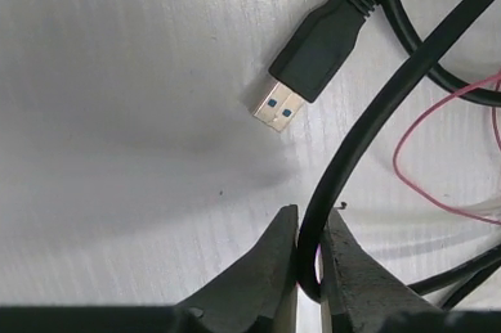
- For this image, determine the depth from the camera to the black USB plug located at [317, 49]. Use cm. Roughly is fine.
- about 14 centimetres
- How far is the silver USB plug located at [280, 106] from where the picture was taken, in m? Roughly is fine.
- about 0.15 metres
